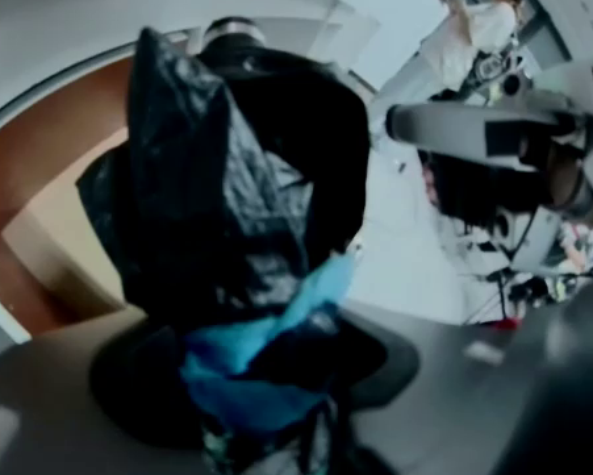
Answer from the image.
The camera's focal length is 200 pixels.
Operator: I need to know which is nearer the camera, pixel (x=116, y=37) or pixel (x=388, y=69).
Robot: Pixel (x=116, y=37).
Operator: Kindly provide the distance between pixel (x=388, y=69) and the folded black umbrella at (x=229, y=192). Give it in inches. Roughly is fine.
Robot: 111 in.
Operator: Depth-wise, the folded black umbrella at (x=229, y=192) or pixel (x=403, y=133): which comes first?
Robot: The folded black umbrella at (x=229, y=192).
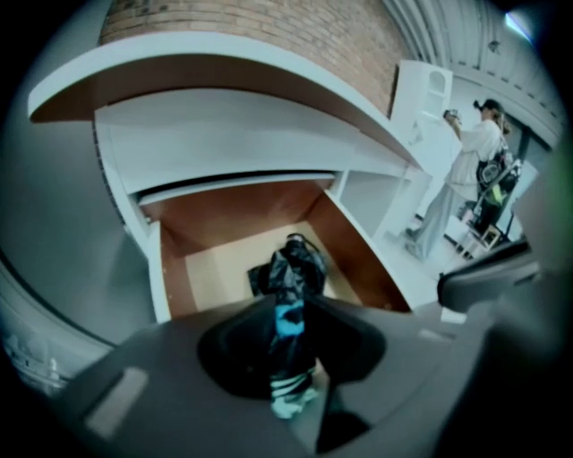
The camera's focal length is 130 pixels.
Operator: I need to know which is nearer the camera, the umbrella at (x=293, y=264) or pixel (x=191, y=165).
Robot: Pixel (x=191, y=165).
Operator: Kindly provide the distance between pixel (x=367, y=156) and the umbrella at (x=293, y=264). Give it in inches. Roughly is fine.
Robot: 11 in.
Operator: Depth-wise, pixel (x=367, y=156) or pixel (x=258, y=209): which comes first?
Robot: Pixel (x=258, y=209).
